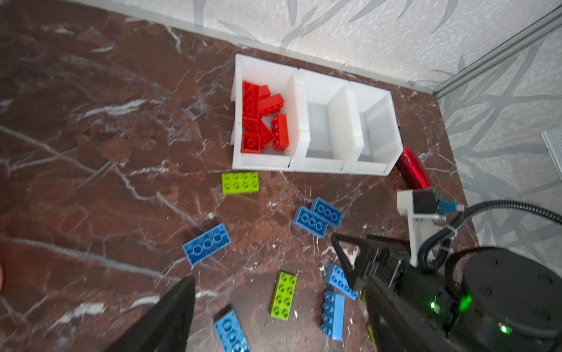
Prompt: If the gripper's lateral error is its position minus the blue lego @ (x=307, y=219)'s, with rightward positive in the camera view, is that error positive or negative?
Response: Negative.

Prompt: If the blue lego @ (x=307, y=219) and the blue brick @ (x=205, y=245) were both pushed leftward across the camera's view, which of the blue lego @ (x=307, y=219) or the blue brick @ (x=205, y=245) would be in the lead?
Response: The blue brick.

